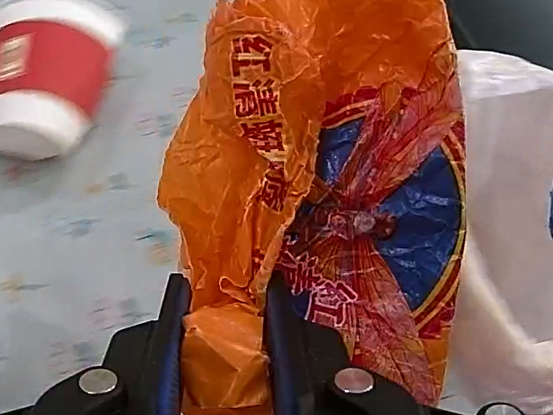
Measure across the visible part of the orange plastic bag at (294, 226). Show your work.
Real size ≈ 7.3 cm
Opposite edges: (178, 226), (463, 226)
Apparent size = 463 - 178 = 285 px
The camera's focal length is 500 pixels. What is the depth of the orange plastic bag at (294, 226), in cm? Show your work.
Depth = focal length · real size / apparent size = 500 · 7.3 / 285 = 12.8 cm
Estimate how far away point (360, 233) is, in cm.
12.0
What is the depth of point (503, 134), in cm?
37.9
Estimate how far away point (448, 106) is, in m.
0.115
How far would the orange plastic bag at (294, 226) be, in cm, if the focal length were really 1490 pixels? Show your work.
Depth = focal length · real size / apparent size = 1490 · 7.3 / 285 = 38.2 cm
